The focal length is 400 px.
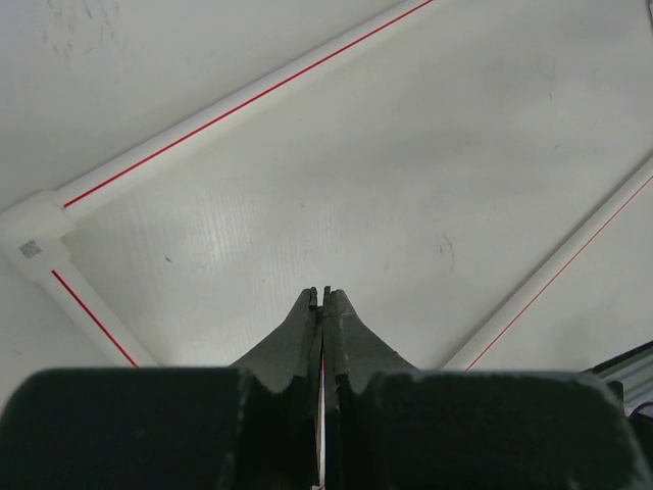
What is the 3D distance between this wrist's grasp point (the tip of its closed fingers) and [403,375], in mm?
116

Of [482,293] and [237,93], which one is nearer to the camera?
[237,93]

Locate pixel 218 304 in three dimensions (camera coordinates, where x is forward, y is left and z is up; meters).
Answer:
(0.364, 0.100, -0.049)

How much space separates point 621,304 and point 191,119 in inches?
27.12

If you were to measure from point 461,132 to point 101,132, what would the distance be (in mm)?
375

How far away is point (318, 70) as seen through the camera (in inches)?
14.41

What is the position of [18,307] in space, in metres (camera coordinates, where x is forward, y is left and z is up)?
(0.299, 0.234, -0.043)

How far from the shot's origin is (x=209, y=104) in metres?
0.347

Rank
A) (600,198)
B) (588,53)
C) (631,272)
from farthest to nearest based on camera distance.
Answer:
(631,272)
(600,198)
(588,53)

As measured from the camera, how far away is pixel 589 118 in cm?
57.0

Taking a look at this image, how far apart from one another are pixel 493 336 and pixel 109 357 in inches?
16.42

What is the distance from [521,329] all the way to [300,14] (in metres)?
0.467

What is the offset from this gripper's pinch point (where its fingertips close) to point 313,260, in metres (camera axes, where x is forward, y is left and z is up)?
(0.252, 0.013, 0.008)

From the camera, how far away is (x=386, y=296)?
1.451 ft

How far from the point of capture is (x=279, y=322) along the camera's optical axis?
0.391 metres

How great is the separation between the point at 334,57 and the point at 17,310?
1.106 ft

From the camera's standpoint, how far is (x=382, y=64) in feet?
1.377

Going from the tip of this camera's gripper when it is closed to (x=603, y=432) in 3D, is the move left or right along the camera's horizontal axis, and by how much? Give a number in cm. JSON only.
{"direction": "right", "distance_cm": 2.3}

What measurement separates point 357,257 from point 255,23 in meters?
0.242

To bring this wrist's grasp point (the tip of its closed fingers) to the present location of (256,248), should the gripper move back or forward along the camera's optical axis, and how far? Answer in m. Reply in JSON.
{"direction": "forward", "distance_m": 0.226}

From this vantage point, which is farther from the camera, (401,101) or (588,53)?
(588,53)

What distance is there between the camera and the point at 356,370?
76 mm

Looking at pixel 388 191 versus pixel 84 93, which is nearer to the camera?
pixel 84 93

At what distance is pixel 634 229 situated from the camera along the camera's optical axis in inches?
25.03

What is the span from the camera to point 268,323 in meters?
0.386

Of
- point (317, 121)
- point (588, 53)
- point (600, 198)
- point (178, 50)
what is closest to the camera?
point (178, 50)

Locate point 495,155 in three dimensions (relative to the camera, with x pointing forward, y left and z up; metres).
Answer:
(0.497, -0.208, 0.119)
